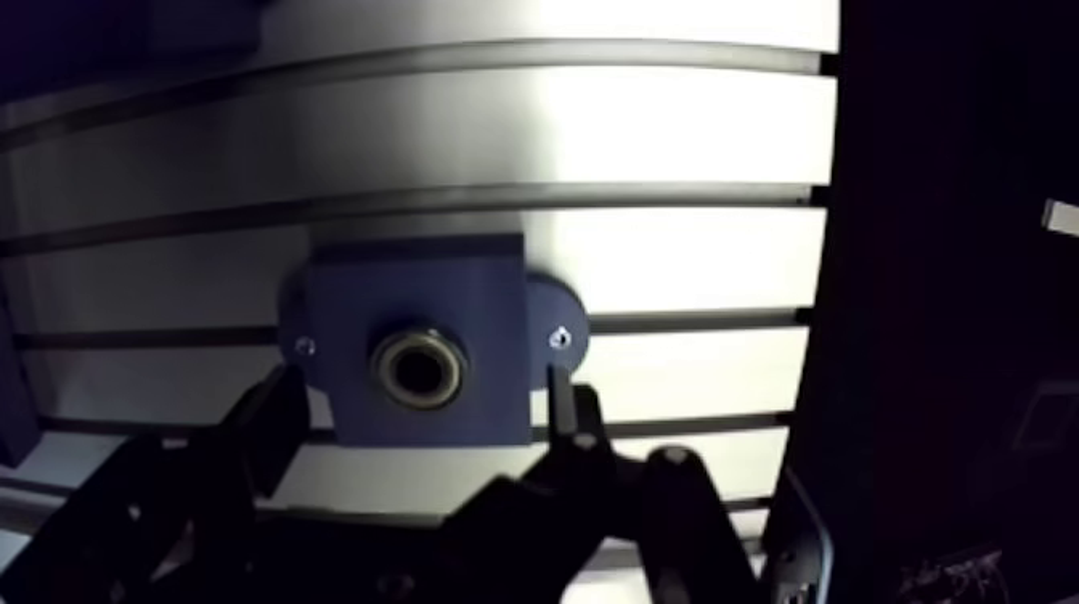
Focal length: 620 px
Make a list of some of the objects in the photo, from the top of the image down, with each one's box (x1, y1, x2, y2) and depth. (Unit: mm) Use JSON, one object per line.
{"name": "blue mounting block", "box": [279, 235, 588, 447], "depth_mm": 201}
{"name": "metal ring bushing", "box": [371, 329, 467, 410], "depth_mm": 208}

